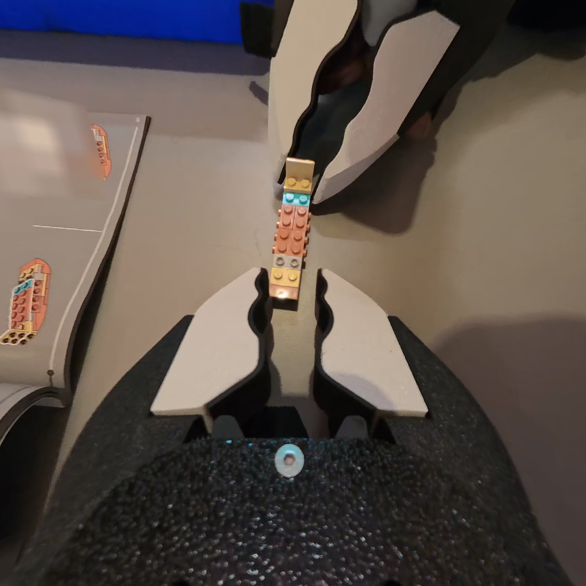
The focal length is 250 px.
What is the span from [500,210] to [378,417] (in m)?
0.17

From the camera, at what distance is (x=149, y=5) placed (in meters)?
0.17

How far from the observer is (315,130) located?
177mm

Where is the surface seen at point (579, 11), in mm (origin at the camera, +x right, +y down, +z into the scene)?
(221, -218, 190)

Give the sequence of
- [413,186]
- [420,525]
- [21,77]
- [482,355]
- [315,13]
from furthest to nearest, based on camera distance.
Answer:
[21,77], [413,186], [482,355], [315,13], [420,525]

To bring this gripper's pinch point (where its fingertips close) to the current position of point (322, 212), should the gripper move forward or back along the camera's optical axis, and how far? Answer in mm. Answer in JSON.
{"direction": "forward", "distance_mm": 19}

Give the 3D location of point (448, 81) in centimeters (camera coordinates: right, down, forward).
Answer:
(6.9, -9.4, 10.9)

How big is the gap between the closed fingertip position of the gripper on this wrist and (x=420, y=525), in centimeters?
11.5

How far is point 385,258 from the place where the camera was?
15.4cm

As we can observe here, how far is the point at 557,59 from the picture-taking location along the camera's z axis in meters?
0.19

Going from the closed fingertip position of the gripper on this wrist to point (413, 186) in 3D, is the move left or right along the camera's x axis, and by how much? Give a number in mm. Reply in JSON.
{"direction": "right", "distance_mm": 82}

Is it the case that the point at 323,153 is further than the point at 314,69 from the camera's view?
Yes

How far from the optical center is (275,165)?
14.3 centimetres

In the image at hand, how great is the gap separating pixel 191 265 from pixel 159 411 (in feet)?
0.35

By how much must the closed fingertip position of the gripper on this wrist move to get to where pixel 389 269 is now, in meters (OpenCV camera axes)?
(0.061, -0.003, 0.010)

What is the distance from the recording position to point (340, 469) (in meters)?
0.05

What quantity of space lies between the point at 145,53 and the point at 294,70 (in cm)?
16.1

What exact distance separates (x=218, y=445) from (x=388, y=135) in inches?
5.74

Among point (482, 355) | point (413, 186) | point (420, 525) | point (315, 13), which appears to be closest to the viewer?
point (420, 525)

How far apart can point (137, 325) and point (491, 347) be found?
20.5cm

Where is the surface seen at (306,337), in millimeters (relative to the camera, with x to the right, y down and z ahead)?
(8, 26, 143)

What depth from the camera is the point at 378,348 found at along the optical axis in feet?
0.26

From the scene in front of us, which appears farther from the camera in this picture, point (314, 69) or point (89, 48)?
point (89, 48)

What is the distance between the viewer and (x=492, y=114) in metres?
0.18

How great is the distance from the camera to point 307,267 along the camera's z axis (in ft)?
0.50

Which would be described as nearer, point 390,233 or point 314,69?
point 314,69

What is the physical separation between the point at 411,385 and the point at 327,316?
0.04 metres
